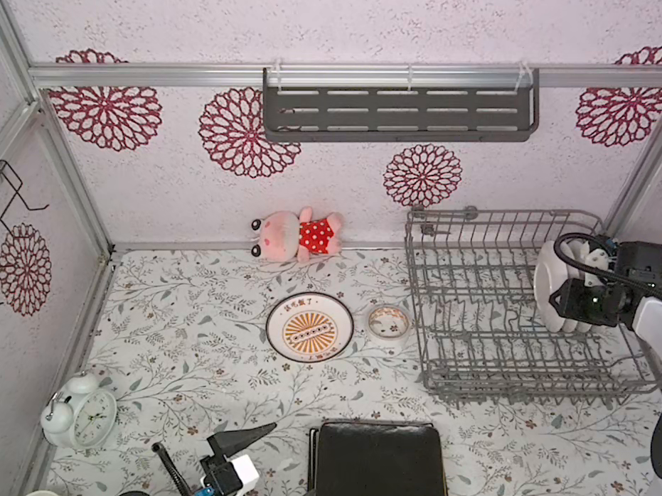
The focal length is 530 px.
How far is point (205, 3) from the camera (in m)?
0.865
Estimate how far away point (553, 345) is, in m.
1.057
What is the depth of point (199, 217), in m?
1.221
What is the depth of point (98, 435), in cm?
91.3
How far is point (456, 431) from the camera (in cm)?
94.3
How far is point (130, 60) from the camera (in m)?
0.938
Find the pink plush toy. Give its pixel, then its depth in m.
(279, 236), 1.162 m
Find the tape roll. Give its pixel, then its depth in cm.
(387, 321), 109.9 cm
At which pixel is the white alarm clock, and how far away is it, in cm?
(84, 415), 87.1 cm
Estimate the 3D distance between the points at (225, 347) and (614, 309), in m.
0.692
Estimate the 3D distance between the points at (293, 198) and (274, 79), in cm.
29.3
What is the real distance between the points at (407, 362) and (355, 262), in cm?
28.7
